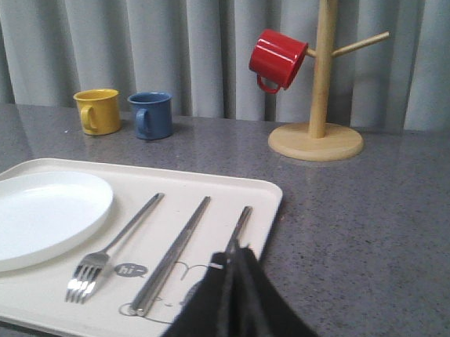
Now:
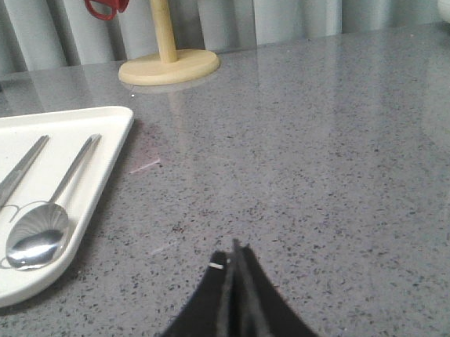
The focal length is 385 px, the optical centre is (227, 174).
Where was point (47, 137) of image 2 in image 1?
[209, 198]
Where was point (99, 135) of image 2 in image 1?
[252, 209]
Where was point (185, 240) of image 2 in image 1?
out of view
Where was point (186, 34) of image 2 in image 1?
[336, 104]
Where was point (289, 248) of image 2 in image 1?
out of view
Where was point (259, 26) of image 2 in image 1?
[411, 112]
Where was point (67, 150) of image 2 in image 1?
[224, 216]
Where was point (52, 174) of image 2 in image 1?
[213, 239]
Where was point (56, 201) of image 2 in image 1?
hidden
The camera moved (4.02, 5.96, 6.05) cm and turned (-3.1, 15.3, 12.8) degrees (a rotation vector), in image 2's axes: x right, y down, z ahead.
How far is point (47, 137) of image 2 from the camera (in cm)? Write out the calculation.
In image 1: (209, 198)
Lens distortion: small
Corrected for the turn = (209, 198) rotated by (3.1, -15.3, -12.8) degrees = (107, 193)
Shift in x = 107 - 47 = 60 px
Pixels from centre = 107 - 227 = -120 px
Depth = (focal length * move right - pixels from centre * move ahead) / shift = (385 * 4.02 - (-120) * 6.05) / 60 = (1547.7 - (-726)) / 60 = 2273.7 / 60 = 37.9 cm
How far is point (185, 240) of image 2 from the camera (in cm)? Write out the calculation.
In image 1: out of view, so can't triangulate
Depth ~ 23.4 cm
